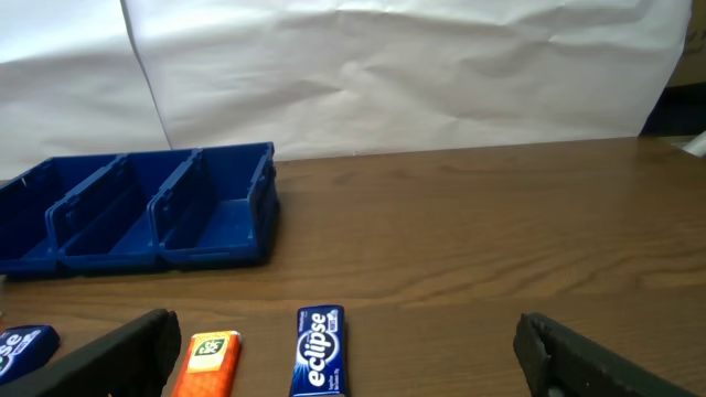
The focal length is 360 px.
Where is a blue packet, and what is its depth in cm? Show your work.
Position in the image: (318, 352)
Edges: (296, 350), (345, 350)
Size in pixels = 345 - 296 = 49 px
Physical size ~ 3.6 cm
Depth = focal length * physical size / size in pixels = 360 * 3.6 / 49 = 26.4 cm
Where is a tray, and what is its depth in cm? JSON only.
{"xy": [154, 215], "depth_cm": 35.1}
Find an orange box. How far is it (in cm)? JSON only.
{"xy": [206, 364], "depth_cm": 26.5}
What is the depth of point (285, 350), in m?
0.292
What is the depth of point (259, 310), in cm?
33.0
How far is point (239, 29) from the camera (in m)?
0.510
